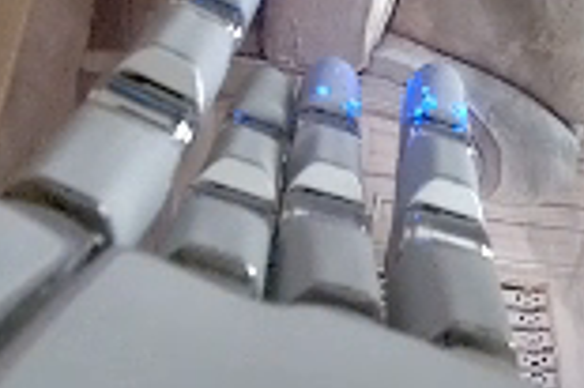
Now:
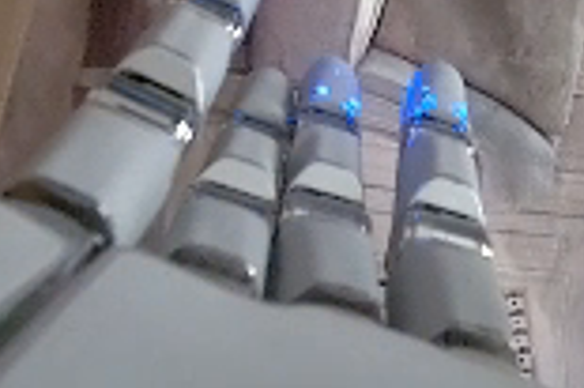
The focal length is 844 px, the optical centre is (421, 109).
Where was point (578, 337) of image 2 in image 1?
out of view
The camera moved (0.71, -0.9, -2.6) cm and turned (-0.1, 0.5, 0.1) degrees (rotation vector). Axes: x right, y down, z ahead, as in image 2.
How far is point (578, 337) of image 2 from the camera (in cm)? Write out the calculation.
Match in image 1: out of view, so can't triangulate
Depth ~ 66.0 cm
